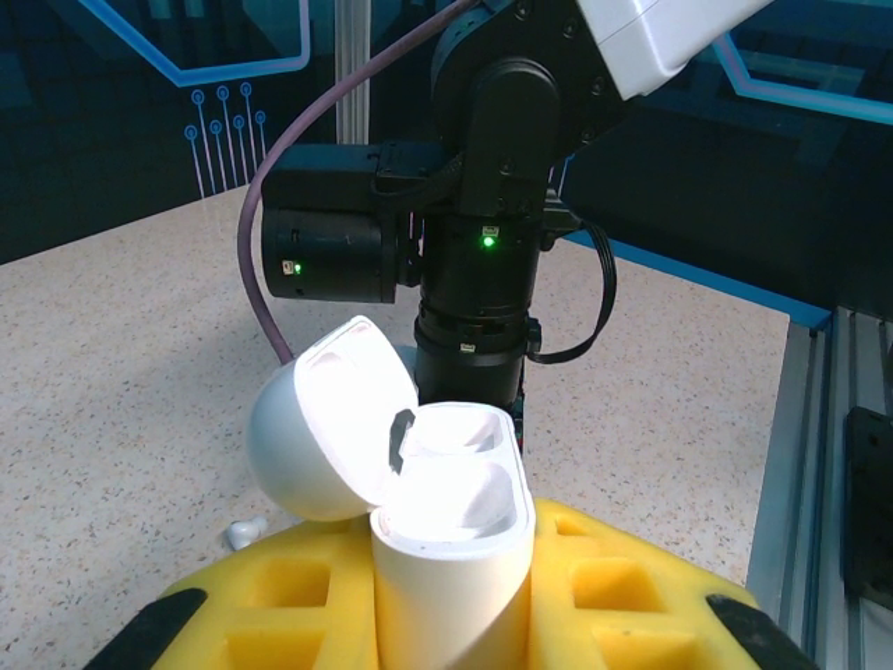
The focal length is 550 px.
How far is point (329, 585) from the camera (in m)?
0.062
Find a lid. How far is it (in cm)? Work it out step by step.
Location: (324, 415)
Edge pixels: (287, 367), (386, 491)
Apparent size = √((386 - 287)² + (491 - 367)²) = 159 px
True size ≈ 2.0 cm
Distance = focal length × true size / apparent size = 550 × 2.0 / 159 = 6.9 cm
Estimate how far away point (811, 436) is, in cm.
45.9
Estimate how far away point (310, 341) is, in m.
0.489
